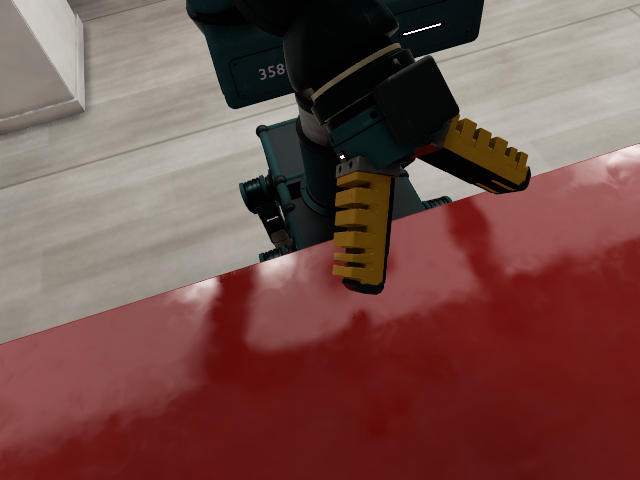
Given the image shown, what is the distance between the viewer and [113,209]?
182.4cm

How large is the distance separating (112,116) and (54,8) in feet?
2.014

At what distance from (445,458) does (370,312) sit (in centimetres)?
14.7

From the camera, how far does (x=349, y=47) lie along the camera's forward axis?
273mm

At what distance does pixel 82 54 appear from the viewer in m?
2.427

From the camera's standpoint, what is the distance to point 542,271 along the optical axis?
0.496 metres

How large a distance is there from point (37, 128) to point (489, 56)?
198.5 centimetres

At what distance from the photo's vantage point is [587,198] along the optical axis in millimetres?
541

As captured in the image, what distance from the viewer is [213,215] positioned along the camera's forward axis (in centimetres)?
175.4

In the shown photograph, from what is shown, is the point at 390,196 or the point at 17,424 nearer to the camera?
the point at 390,196

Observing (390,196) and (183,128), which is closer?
(390,196)

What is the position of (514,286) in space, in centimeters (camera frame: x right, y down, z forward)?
(19.4, 4.6, 49.0)

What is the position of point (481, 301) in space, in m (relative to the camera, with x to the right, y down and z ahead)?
(0.159, 0.061, 0.484)

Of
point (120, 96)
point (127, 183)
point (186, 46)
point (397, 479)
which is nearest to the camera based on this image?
point (397, 479)

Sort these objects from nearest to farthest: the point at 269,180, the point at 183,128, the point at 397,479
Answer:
1. the point at 397,479
2. the point at 269,180
3. the point at 183,128

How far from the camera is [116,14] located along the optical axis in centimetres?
265.2

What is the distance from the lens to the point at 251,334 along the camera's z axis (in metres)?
0.491

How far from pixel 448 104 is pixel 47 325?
163.9cm

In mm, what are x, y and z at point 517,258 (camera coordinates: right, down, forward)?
(204, 19, 507)

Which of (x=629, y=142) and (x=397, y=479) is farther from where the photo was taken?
(x=629, y=142)

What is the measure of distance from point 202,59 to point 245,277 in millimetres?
2055

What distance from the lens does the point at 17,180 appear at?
1.973m

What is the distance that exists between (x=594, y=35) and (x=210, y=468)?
7.757 ft
